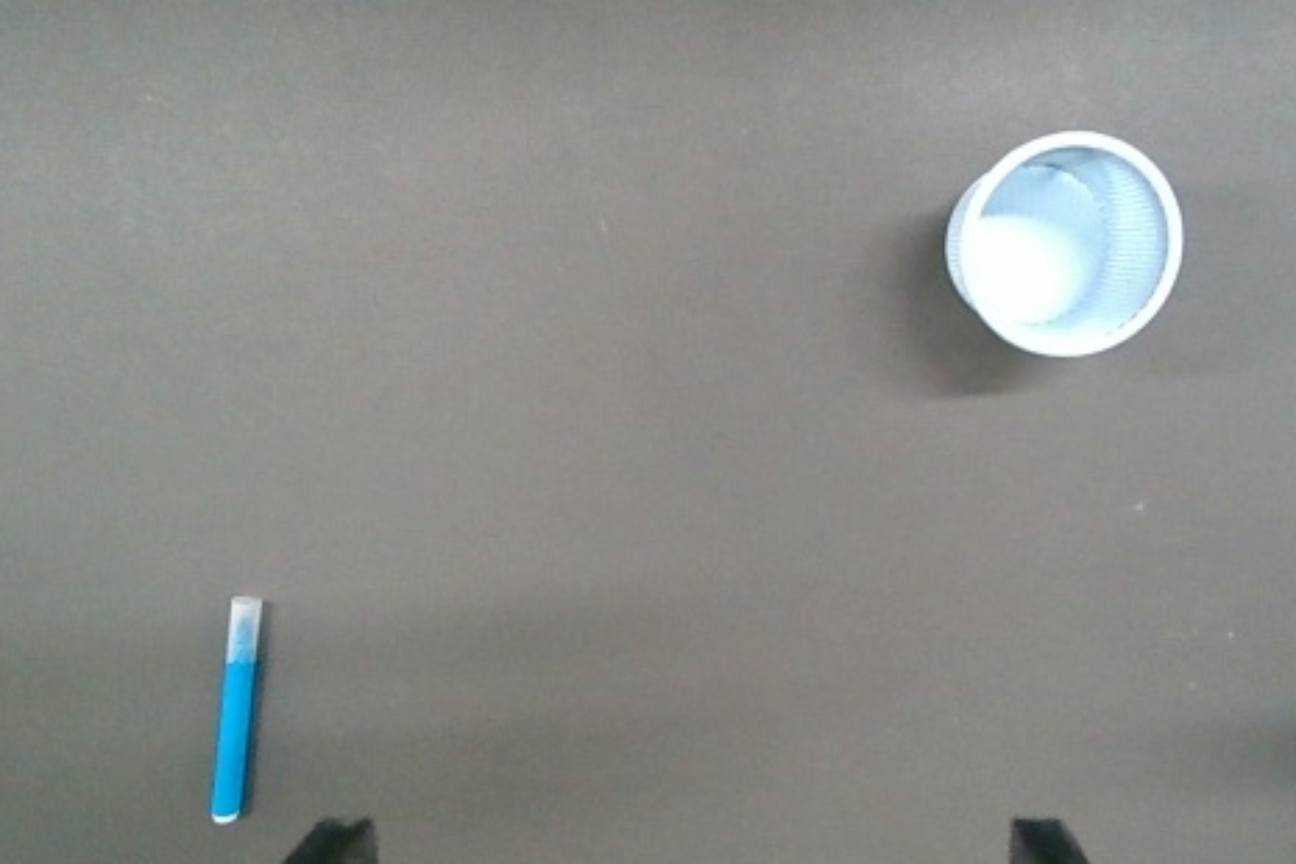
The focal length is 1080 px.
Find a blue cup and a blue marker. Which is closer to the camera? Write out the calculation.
Blue cup: pixel (1066, 235), depth ≈ 52.5 cm
Blue marker: pixel (243, 614), depth ≈ 58.7 cm
Comparison: 52.5 < 58.7
Closer to the camera: blue cup
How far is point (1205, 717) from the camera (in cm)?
57.5
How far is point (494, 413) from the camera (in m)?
0.562
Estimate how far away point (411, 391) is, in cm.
56.2
